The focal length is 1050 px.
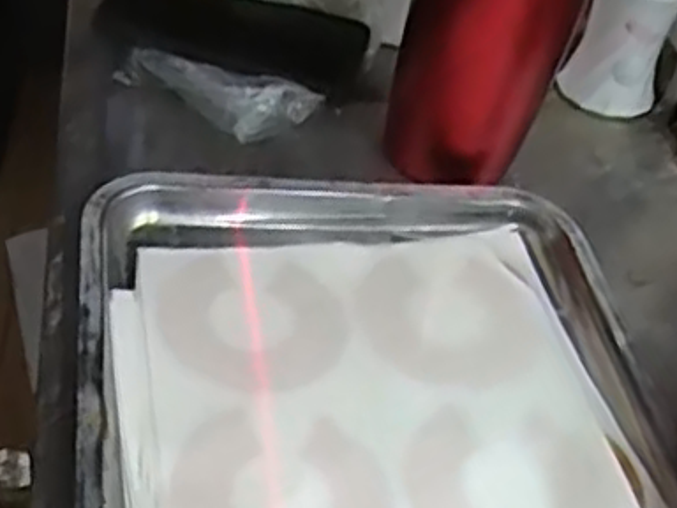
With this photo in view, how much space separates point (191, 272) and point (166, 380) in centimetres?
6.6

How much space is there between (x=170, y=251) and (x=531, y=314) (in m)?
0.175

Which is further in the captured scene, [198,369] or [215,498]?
[198,369]

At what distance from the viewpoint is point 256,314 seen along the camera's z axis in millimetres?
480

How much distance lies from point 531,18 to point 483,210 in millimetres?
101

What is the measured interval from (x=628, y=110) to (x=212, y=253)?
308 mm

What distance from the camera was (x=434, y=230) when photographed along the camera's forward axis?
55.2 cm

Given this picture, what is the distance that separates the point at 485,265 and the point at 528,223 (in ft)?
0.140

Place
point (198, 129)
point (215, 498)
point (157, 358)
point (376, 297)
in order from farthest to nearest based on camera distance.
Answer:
point (198, 129) → point (376, 297) → point (157, 358) → point (215, 498)

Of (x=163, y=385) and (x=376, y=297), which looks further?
(x=376, y=297)

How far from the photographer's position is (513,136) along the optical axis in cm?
58.3

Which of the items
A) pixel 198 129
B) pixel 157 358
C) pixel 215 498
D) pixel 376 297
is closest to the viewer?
pixel 215 498

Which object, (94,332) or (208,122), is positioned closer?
(94,332)

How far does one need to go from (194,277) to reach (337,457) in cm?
11.3

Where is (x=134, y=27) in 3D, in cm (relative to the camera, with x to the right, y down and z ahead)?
(-12.6, -14.1, 64.0)

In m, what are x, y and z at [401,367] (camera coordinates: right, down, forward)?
(0.027, 0.050, 0.471)

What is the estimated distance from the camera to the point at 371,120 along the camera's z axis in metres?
0.620

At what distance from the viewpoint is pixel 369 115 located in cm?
62.1

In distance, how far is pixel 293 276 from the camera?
1.659 ft

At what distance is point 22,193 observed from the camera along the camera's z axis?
1.206 m

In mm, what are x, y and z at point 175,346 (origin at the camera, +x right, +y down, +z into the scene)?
(-71, 41, 459)

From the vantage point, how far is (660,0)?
63.7 cm

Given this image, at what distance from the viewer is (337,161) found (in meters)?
0.598
